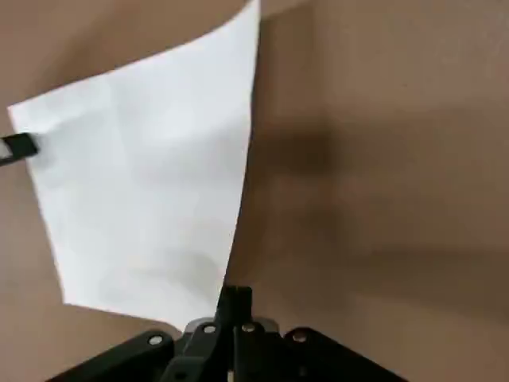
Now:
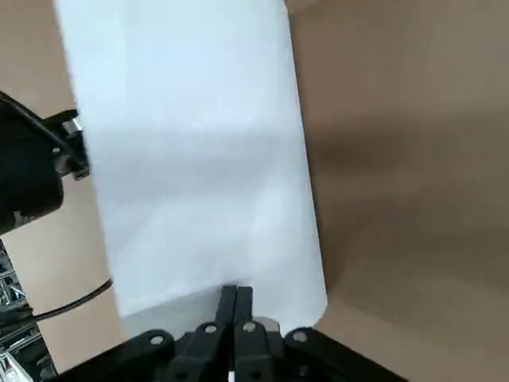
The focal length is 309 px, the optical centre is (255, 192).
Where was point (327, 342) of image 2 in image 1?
on the gripper
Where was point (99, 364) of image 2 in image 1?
on the gripper
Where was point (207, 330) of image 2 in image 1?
on the gripper
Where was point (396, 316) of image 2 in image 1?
hidden
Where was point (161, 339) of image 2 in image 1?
on the gripper
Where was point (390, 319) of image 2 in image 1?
hidden
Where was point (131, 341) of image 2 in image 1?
on the gripper
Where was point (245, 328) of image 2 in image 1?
on the gripper
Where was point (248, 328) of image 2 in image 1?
on the gripper
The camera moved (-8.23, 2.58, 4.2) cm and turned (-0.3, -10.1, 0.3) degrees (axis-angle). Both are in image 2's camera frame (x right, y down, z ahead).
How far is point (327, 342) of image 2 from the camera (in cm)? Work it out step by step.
Same point in image 1: it moves with the camera, so can't triangulate
Estimated depth ~ 9.9 cm
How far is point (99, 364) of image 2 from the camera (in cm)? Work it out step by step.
Same point in image 1: it moves with the camera, so can't triangulate
Estimated depth ~ 9.0 cm
